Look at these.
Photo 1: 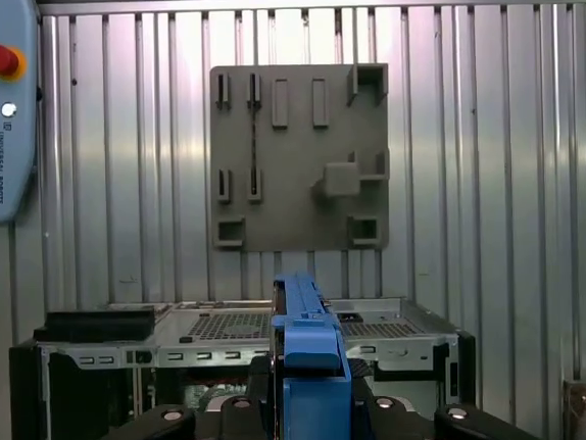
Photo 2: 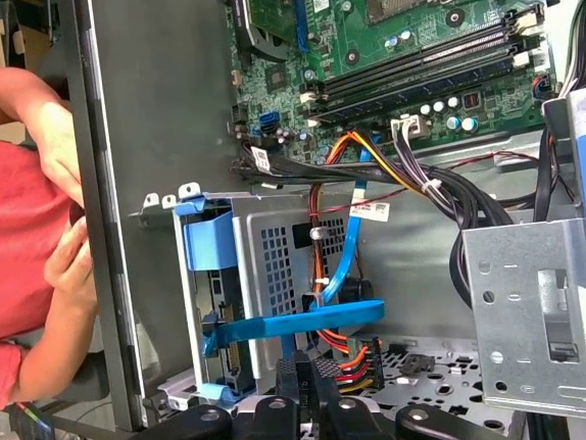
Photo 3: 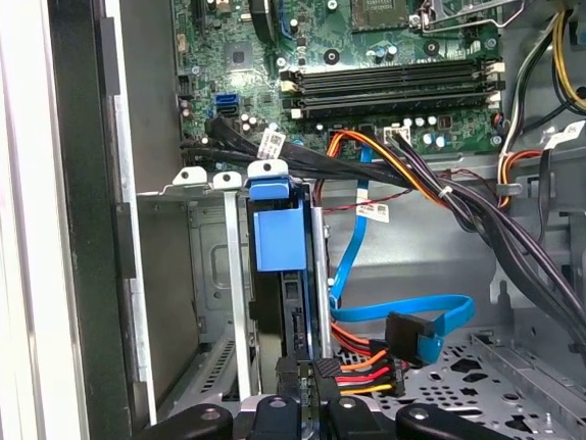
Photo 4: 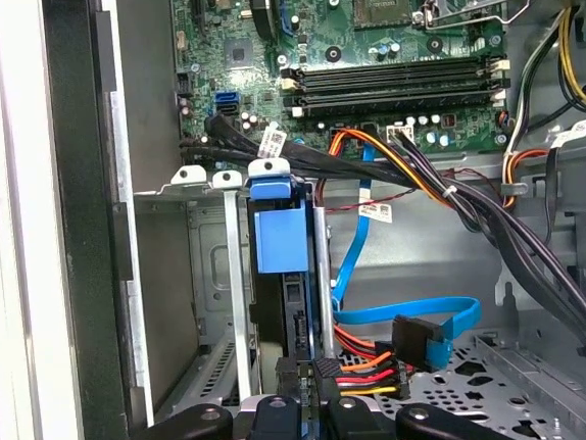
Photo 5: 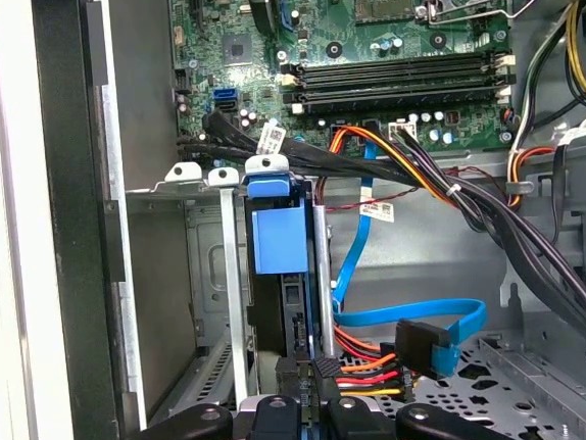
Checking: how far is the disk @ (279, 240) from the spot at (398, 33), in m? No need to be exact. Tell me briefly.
About 0.21 metres, straight-line.
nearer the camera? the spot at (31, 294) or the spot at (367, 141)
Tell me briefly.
Looks like the spot at (367, 141).
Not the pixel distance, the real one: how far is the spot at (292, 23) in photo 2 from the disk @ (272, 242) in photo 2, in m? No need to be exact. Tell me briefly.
About 0.19 metres.
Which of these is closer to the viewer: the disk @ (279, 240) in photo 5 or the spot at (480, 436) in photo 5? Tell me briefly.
That's the spot at (480, 436) in photo 5.
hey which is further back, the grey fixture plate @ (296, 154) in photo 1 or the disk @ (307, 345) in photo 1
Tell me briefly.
The grey fixture plate.
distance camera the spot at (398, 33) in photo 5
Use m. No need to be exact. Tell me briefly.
Estimated at 0.30 metres.
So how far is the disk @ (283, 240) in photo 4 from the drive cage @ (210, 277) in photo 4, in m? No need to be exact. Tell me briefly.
It's about 0.17 metres.
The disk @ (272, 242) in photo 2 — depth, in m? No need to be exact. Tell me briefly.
About 0.24 metres.
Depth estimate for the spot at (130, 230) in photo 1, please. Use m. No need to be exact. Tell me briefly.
0.48 metres, roughly.
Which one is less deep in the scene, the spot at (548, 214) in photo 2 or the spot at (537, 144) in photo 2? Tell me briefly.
The spot at (548, 214) in photo 2, by the look of it.
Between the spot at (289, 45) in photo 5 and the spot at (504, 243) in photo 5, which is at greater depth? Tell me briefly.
My answer is the spot at (289, 45) in photo 5.
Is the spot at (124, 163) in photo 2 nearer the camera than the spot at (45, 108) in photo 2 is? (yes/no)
yes
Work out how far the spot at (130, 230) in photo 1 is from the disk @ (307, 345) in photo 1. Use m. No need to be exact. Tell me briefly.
0.40 metres
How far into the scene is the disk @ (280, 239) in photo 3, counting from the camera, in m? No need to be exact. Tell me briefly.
The disk @ (280, 239) in photo 3 sits about 0.18 metres away.
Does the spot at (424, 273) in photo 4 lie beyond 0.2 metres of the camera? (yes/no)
yes
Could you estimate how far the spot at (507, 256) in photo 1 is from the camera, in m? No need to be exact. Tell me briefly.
It's roughly 0.49 metres from the lens.
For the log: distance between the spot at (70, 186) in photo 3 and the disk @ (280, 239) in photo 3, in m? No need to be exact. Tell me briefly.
Roughly 0.09 metres.
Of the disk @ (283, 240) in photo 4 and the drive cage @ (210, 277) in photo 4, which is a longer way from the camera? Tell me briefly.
Farther: the drive cage
